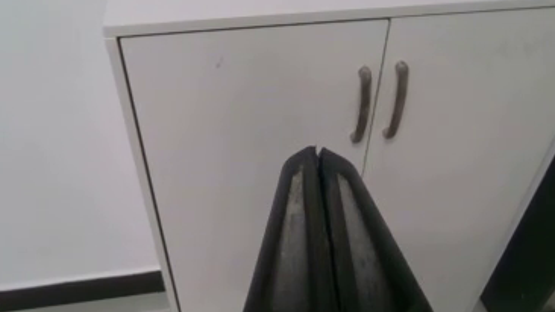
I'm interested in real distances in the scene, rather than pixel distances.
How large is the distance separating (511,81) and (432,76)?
0.329 ft

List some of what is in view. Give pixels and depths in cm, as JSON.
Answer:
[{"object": "white cabinet", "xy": [370, 105], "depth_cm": 54.9}]

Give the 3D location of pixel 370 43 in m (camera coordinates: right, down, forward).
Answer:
(0.092, -0.112, 0.498)

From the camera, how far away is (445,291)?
0.843 metres

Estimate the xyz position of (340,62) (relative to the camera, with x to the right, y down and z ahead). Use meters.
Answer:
(0.063, -0.093, 0.504)

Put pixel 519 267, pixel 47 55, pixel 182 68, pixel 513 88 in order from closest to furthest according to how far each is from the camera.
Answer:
pixel 182 68 < pixel 513 88 < pixel 47 55 < pixel 519 267

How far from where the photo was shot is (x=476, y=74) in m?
0.549

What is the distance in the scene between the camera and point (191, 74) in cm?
47.3

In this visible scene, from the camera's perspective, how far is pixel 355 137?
0.565 metres

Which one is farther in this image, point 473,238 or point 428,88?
point 473,238

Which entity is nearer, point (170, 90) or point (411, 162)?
point (170, 90)

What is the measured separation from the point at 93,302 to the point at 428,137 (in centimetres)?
88.4

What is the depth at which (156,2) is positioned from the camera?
1.498 ft

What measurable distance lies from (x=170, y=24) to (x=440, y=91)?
11.85 inches

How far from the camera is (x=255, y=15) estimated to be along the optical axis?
447 mm

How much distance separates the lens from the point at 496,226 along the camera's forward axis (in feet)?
2.437

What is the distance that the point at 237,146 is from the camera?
21.41 inches

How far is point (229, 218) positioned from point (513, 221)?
434 millimetres
